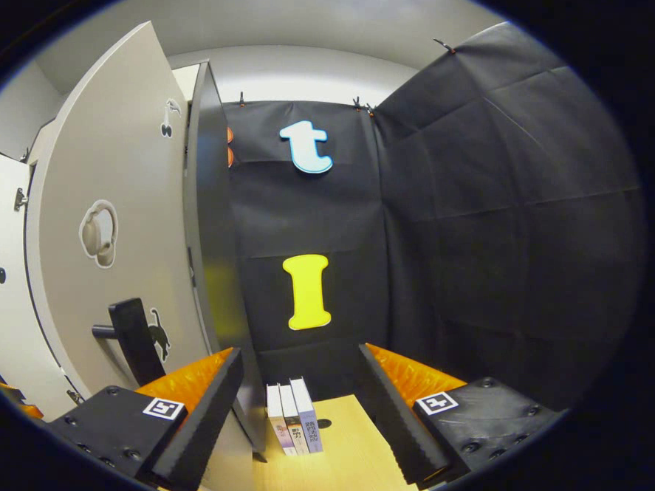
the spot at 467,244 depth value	625 millimetres
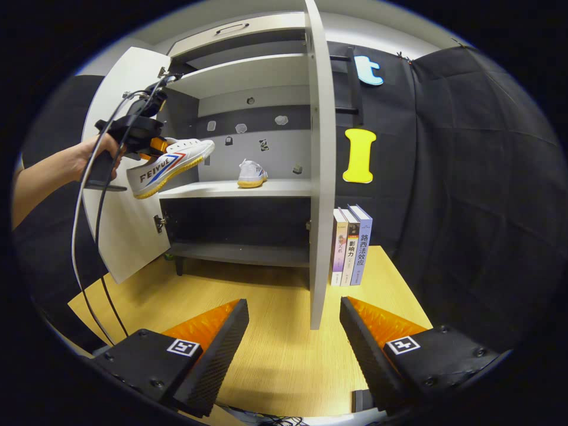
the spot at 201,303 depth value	469 millimetres
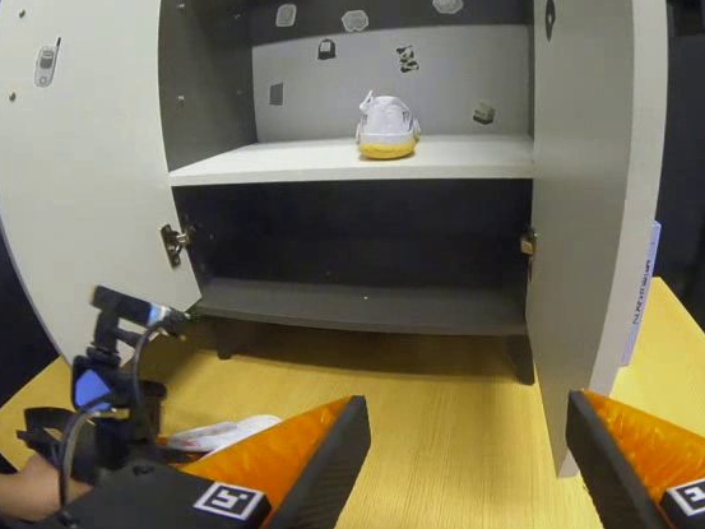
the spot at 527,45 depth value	519 millimetres
